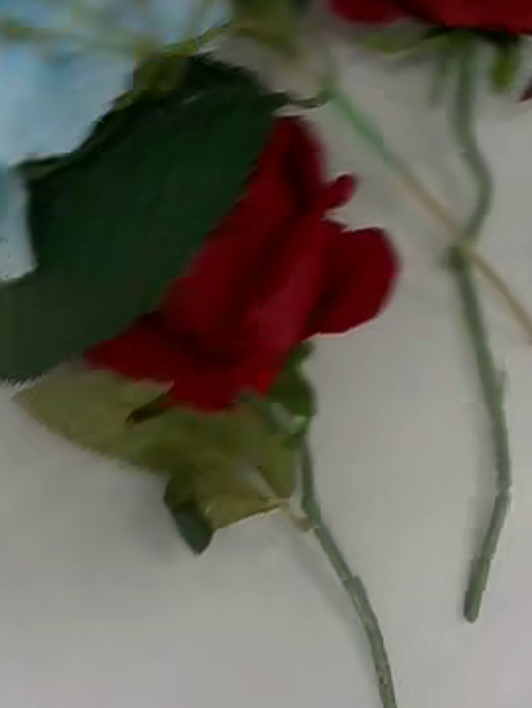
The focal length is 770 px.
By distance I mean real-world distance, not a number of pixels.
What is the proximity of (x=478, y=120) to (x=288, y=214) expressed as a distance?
0.405 feet

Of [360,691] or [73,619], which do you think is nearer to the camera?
[73,619]

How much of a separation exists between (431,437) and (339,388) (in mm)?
51

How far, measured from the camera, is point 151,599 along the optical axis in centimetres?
27.0

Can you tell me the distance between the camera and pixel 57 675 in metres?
0.261

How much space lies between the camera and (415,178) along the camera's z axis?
0.270 metres

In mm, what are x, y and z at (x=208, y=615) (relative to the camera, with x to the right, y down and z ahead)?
(-21, 96, 283)

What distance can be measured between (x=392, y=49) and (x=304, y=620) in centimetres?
21.3

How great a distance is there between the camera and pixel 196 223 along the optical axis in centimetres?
16.7

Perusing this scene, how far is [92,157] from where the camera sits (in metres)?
0.173

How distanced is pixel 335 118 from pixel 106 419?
121 millimetres

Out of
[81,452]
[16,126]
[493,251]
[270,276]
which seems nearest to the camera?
[16,126]

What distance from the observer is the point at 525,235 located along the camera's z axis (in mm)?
300

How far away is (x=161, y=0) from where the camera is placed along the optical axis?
15.9cm

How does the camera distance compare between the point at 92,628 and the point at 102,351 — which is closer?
the point at 102,351

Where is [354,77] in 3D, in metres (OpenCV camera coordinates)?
(0.029, -0.090, 0.249)

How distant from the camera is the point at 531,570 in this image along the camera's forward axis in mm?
358

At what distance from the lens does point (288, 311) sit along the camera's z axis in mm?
191

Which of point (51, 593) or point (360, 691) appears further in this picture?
point (360, 691)

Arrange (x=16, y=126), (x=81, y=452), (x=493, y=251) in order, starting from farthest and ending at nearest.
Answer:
1. (x=493, y=251)
2. (x=81, y=452)
3. (x=16, y=126)

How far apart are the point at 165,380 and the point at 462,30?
0.501ft

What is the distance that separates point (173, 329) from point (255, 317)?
2.2 cm

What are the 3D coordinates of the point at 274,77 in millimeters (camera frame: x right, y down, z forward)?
(3, -86, 236)
